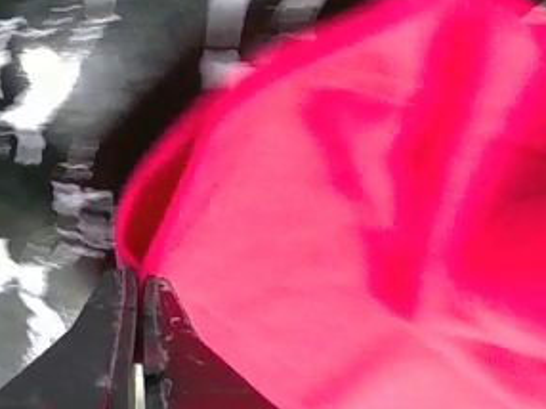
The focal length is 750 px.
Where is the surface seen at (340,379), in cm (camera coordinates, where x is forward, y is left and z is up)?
(20.4, -1.7, -4.7)

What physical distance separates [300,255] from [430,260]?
0.03 m

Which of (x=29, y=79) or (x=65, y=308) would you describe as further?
(x=65, y=308)

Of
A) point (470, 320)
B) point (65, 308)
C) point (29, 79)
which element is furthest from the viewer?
point (470, 320)

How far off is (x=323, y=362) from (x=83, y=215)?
7.8 cm

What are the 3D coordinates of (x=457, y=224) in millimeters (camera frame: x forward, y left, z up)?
(184, -42, -5)

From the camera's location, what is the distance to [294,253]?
0.597 feet

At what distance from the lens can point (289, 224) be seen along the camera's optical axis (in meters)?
0.18

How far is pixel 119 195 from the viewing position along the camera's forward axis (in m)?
0.16

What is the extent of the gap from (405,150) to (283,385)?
0.07 metres

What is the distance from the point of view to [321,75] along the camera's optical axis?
0.15m

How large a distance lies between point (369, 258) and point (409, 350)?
0.03m

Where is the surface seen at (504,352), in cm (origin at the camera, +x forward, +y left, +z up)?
(19.6, -5.7, -3.7)

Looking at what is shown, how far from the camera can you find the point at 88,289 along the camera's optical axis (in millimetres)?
168

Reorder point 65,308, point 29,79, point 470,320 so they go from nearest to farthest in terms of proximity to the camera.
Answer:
point 29,79 < point 65,308 < point 470,320

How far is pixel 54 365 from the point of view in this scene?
9.3cm

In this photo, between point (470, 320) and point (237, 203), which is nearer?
point (237, 203)

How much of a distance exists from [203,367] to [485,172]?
4.11 inches

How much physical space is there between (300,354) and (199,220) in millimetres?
54

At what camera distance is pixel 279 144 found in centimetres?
16.2

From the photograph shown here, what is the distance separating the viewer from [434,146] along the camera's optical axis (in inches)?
6.83

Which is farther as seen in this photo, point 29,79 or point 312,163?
point 312,163

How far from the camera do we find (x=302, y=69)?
0.15 m
